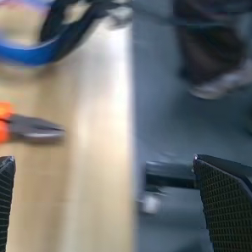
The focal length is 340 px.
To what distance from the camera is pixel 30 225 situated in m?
0.25

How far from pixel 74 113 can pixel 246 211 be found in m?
0.27

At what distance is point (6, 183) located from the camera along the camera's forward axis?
0.295 ft

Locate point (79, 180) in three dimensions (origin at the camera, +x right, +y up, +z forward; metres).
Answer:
(-0.040, -0.047, 0.283)

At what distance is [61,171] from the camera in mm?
286

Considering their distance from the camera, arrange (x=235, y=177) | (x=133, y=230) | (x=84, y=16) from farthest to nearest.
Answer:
(x=84, y=16) > (x=133, y=230) > (x=235, y=177)

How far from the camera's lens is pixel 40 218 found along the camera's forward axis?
25.3cm

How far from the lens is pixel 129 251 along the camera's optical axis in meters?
0.25

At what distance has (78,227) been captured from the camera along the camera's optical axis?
255 mm

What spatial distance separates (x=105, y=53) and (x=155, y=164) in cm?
49.0

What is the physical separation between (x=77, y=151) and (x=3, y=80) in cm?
12.2

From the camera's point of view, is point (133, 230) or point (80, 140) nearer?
point (133, 230)

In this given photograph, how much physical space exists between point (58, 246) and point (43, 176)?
63mm

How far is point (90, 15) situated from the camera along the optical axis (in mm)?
309

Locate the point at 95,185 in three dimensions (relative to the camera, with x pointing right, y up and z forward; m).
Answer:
(-0.026, -0.051, 0.284)

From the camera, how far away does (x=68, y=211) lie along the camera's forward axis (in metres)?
0.26

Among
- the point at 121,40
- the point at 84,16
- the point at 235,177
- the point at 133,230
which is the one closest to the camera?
the point at 235,177

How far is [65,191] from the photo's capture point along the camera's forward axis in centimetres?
27.4

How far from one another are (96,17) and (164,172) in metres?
0.58

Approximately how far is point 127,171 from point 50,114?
0.314ft

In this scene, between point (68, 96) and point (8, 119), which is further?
point (68, 96)

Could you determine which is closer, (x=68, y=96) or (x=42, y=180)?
(x=42, y=180)

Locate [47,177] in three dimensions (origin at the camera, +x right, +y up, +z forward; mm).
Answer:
(-67, -44, 279)
